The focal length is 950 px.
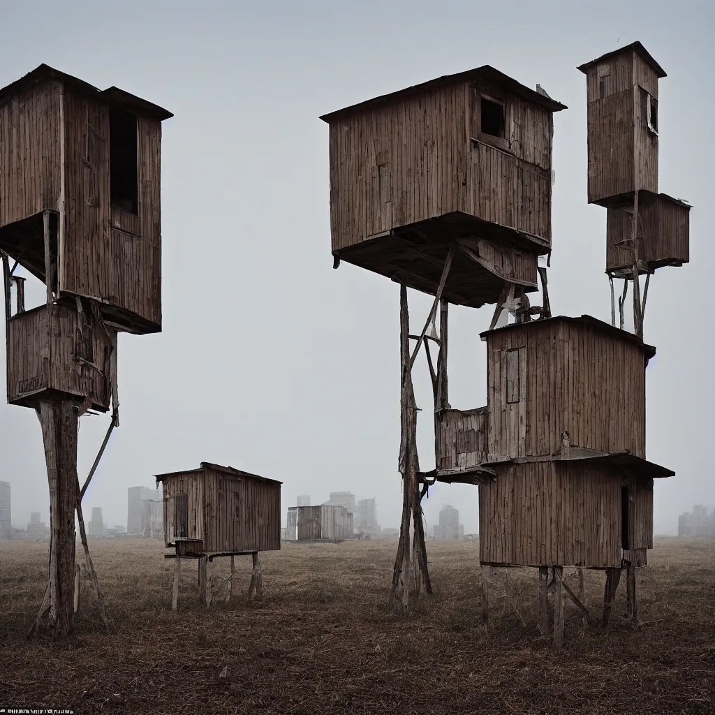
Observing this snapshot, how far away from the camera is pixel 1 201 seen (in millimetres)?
24625

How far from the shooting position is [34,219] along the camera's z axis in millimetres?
23922

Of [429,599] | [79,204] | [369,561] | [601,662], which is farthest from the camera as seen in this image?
[369,561]

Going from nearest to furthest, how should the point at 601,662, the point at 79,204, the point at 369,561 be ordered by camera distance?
1. the point at 601,662
2. the point at 79,204
3. the point at 369,561

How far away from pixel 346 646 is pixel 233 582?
13.7m

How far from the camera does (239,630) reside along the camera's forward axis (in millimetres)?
24188

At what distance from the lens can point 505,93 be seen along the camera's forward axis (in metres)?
26.3

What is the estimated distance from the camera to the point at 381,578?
37000 millimetres

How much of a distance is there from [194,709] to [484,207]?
47.4 feet

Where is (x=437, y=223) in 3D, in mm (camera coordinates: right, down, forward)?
(2157, -3607, 25641)

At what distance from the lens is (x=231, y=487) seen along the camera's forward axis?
29.8 m

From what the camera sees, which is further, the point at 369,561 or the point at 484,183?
the point at 369,561

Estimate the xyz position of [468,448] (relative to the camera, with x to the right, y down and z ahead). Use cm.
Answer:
(285, 233, 2431)

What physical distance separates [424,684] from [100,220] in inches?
546

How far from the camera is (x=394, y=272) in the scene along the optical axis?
96.3ft

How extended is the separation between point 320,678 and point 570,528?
22.1 feet

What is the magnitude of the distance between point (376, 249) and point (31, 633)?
13.6m

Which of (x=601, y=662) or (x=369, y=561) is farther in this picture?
(x=369, y=561)

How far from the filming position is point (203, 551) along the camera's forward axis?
93.3 ft

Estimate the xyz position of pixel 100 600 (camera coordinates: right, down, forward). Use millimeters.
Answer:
(-6314, 5988, 23391)

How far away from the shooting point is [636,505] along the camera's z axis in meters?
24.1

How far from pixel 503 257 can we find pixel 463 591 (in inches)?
445

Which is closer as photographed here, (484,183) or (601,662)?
(601,662)
